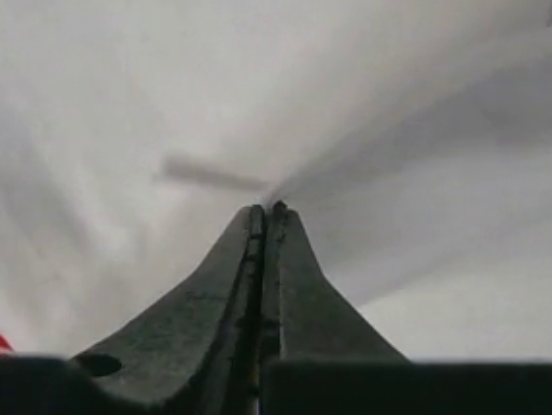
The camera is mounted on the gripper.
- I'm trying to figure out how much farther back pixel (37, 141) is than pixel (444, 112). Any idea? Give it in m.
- 0.034 m
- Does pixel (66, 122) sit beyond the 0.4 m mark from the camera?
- no
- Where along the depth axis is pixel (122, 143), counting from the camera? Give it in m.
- 0.225 m
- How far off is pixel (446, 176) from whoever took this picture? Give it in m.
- 0.201 m
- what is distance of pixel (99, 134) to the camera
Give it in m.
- 0.225 m
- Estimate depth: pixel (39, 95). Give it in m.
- 0.222 m
